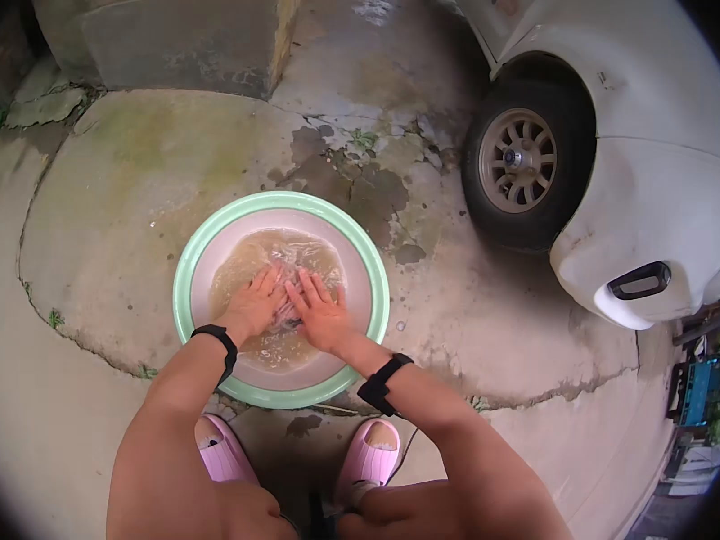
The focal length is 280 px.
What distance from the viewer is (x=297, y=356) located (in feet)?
1.730

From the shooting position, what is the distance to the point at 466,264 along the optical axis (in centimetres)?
71.5

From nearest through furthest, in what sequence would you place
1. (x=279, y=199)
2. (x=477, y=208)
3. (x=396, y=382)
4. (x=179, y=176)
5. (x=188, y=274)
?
(x=396, y=382) < (x=188, y=274) < (x=279, y=199) < (x=179, y=176) < (x=477, y=208)

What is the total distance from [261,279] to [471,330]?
0.528 meters

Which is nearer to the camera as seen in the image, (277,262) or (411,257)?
(277,262)

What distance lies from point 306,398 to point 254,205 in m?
0.350

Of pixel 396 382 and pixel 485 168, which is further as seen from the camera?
pixel 485 168

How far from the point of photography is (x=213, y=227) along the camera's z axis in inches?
16.67

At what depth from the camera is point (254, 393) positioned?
40.3 centimetres

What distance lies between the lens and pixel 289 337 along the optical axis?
527 mm

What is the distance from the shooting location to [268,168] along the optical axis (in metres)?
0.603

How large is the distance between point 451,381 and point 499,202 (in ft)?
1.548

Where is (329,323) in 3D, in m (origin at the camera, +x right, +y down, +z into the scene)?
(-0.050, 0.089, 0.450)

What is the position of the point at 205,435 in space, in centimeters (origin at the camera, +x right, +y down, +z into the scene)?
(-29.4, 32.4, 40.6)

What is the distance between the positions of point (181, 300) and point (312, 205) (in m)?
0.285

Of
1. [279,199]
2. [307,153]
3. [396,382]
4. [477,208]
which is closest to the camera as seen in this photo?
[396,382]

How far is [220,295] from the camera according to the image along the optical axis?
490mm

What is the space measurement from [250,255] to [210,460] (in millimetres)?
426

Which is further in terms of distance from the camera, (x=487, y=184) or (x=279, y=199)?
(x=487, y=184)

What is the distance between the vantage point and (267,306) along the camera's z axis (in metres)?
0.483

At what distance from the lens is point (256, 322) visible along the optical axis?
43.2 centimetres

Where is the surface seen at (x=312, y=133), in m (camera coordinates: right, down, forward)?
(-0.119, -0.354, 0.651)

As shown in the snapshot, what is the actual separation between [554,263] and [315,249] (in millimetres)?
484
